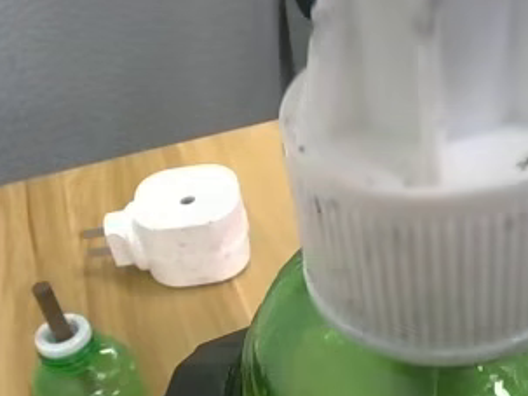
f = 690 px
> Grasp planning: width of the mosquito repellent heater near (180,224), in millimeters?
76 millimeters.
